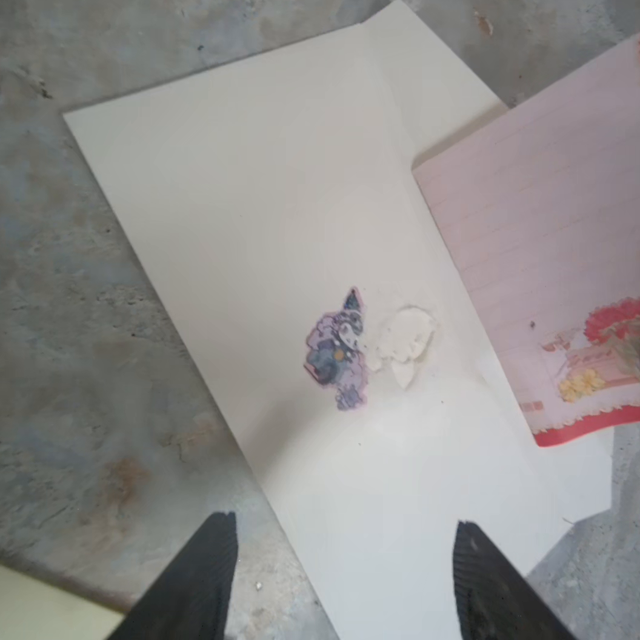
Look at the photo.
For an observer opposite the camera and looking at it, does the envelope appear to the right of the letter?

yes

Pulling the letter to centre it in the picture: is the leading edge its left or right side?

left

